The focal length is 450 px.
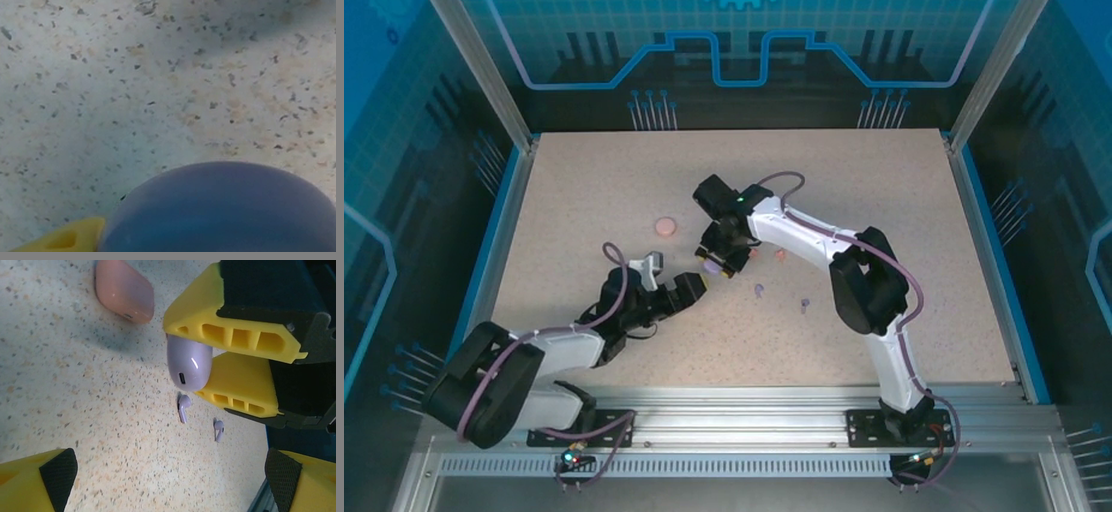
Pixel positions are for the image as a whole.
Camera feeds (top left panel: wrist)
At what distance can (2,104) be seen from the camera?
20.4 cm

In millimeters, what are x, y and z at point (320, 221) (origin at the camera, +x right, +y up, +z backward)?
(24, -15, -71)

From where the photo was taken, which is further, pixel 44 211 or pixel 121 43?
pixel 44 211

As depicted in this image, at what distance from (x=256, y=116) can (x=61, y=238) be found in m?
0.08

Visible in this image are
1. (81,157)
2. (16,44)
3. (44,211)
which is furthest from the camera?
(44,211)

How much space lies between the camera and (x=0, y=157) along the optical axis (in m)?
0.23

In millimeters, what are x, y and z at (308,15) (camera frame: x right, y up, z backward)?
(40, 31, -122)

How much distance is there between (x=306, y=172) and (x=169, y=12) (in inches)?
2.86

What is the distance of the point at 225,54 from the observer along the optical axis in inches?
5.57

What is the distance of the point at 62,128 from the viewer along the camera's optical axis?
0.20m

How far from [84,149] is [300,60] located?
10.5 cm

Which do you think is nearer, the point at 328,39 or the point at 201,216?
the point at 201,216

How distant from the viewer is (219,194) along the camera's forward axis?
0.237 feet

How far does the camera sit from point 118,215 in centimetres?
7.9

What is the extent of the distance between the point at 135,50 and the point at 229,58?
3.4 centimetres

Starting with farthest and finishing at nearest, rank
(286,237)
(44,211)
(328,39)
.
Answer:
(44,211), (328,39), (286,237)

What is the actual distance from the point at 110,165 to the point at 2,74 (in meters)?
0.06

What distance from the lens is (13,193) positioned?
9.61 inches

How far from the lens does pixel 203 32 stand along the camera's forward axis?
140 millimetres

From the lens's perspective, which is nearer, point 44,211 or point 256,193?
point 256,193

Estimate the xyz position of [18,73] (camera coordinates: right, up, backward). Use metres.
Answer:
(-0.059, 0.021, -0.188)

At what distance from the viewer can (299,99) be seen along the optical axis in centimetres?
14.0
